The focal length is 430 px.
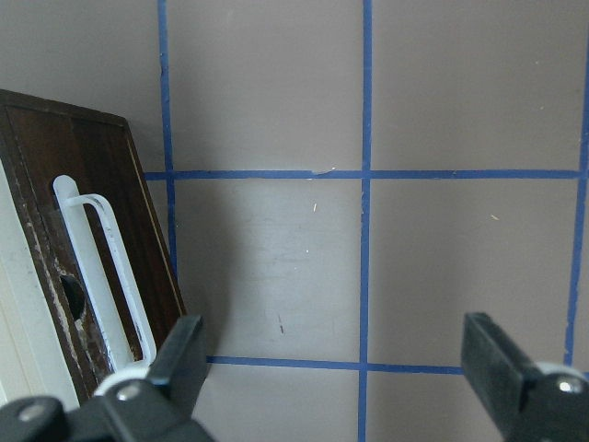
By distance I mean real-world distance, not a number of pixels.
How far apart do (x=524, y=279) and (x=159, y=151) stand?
1.489 feet

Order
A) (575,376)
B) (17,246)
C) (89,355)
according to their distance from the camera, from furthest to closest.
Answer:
(89,355) → (17,246) → (575,376)

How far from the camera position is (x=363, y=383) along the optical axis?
1.744 feet

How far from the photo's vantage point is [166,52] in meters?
0.503

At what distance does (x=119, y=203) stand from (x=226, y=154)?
133 millimetres

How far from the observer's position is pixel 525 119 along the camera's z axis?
0.472 m

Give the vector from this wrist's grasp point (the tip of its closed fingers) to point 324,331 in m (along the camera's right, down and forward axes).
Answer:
(0.016, 0.098, 0.369)

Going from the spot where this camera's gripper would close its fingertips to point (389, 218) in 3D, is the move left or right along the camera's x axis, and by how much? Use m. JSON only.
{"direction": "right", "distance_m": 0.090}

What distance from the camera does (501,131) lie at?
0.476m

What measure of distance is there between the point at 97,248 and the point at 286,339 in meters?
0.249

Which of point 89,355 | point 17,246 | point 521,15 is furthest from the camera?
point 521,15

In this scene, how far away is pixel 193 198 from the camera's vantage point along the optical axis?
522 millimetres

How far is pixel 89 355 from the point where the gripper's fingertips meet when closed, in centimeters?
27.7

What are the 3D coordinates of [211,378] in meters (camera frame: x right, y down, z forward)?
(-0.117, 0.204, 0.552)

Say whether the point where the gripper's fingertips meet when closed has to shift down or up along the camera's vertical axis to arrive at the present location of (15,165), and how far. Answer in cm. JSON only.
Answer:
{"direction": "up", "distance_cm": 8.0}

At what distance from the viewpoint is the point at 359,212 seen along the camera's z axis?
0.504 metres

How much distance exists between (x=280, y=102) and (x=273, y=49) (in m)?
0.060

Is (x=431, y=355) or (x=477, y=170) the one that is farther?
(x=431, y=355)

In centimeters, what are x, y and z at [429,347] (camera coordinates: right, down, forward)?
(15.3, 15.4, 51.7)

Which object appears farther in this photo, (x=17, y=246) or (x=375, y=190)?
(x=375, y=190)

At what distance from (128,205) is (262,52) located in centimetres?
23.0

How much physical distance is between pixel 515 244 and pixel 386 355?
0.654 feet

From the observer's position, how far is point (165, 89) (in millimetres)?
508

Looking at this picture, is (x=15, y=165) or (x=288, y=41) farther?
(x=288, y=41)

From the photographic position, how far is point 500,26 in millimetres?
462

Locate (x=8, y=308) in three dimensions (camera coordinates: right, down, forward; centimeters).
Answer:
(-20.2, 6.2, 29.5)

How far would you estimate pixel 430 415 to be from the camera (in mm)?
528
